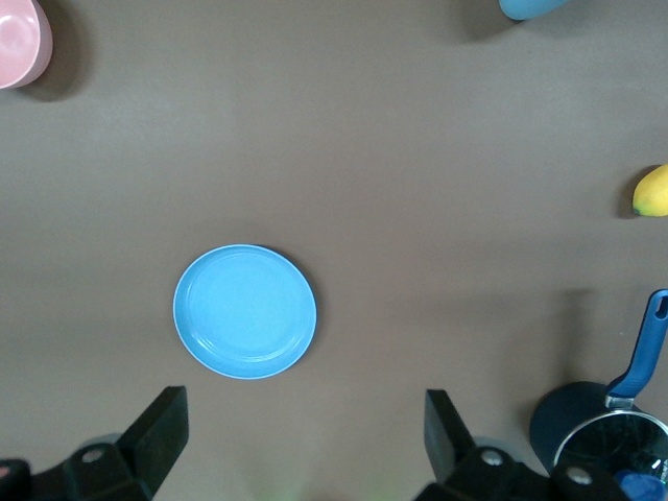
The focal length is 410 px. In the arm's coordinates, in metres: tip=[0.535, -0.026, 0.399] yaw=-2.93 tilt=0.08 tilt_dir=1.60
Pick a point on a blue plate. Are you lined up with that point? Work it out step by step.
Blue plate: pixel (244, 303)
Going straight down, the gripper lands at: (330, 238)
Offset right in the image ≈ -0.123 m
Offset up in the image ≈ -0.091 m
Image right, in the arm's axes = (cos(yaw), sin(yaw)) = (cos(-2.93), sin(-2.93)) = (-0.978, -0.210)
Image up, in the arm's axes = (-sin(yaw), cos(yaw)) = (0.210, -0.978)
Move = offset right × image right + offset up × image up = -0.123 × (-0.978, -0.210) + (-0.091) × (0.210, -0.978) = (0.101, 0.115) m
Target = tip + move = (0.535, -0.026) + (0.101, 0.115) = (0.636, 0.089) m
Distance to move = √(0.101² + 0.115²) = 0.153 m
Lined up (within 0.02 m)? 0.153 ≥ 0.02, so no
